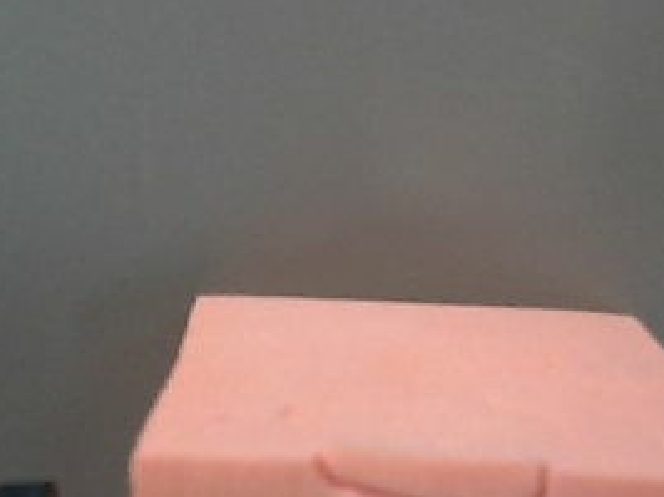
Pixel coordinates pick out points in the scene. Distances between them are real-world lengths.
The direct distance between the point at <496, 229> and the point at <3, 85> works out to 2.8 in.
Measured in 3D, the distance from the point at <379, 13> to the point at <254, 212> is 1.3 in.
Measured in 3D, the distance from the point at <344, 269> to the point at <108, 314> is 1.3 in.
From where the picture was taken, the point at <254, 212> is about 6.3 in away.
